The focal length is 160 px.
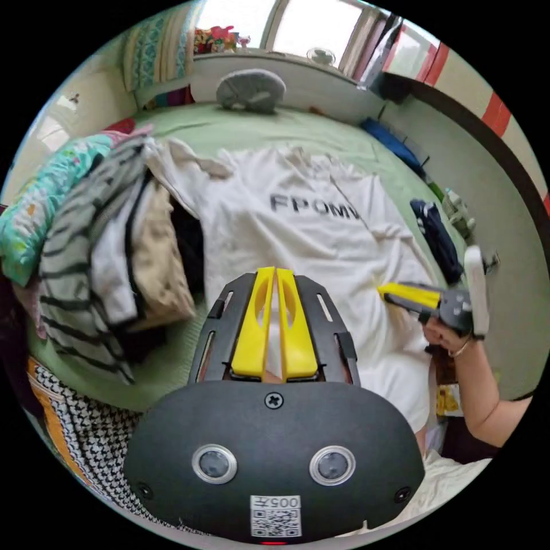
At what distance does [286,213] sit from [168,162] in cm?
22.4

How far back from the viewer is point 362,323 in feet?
0.798

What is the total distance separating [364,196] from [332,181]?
9.9cm

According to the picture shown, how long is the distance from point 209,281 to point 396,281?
1.169ft

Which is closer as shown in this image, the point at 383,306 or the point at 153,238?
the point at 153,238

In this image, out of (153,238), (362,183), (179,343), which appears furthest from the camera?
(362,183)

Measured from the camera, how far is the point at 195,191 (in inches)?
8.22

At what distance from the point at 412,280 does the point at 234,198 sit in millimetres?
407

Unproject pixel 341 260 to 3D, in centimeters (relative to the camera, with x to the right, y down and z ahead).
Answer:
(11.9, -3.4, 28.0)

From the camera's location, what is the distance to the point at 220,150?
295 mm

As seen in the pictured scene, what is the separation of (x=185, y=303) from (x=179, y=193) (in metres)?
0.159

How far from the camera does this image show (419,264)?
1.038ft

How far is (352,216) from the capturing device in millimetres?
329

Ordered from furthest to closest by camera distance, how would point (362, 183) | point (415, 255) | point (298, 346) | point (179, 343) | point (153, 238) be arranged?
point (362, 183) > point (415, 255) > point (179, 343) > point (153, 238) > point (298, 346)

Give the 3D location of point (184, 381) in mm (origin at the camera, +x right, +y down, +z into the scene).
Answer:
(-131, 144, 174)

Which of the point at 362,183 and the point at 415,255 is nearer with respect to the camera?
the point at 415,255

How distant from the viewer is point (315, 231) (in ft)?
0.939

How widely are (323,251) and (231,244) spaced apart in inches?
6.16

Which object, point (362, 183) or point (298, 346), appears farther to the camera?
point (362, 183)

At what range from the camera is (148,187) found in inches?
6.09

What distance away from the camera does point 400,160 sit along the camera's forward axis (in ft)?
2.428

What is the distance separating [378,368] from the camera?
231mm

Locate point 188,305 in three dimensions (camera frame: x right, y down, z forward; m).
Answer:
(-0.104, 0.031, 0.170)
